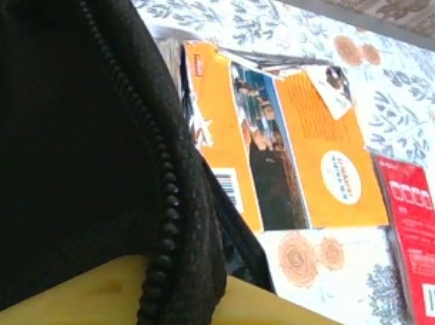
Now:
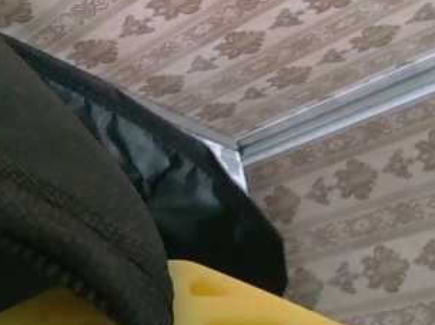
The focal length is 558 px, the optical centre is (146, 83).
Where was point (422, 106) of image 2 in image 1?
out of view
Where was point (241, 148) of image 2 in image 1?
out of view
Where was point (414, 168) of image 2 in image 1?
out of view
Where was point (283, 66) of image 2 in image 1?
out of view
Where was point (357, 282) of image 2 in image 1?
out of view
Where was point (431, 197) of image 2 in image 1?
out of view
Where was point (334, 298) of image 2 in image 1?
out of view
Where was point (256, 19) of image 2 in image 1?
out of view
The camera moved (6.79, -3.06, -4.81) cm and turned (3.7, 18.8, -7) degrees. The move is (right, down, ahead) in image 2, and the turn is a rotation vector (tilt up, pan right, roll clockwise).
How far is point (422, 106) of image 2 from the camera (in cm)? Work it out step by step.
Same point in image 1: out of view, so can't triangulate
Depth ≈ 85.7 cm
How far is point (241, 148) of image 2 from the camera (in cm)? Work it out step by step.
Same point in image 1: out of view, so can't triangulate
Depth ≈ 101.8 cm
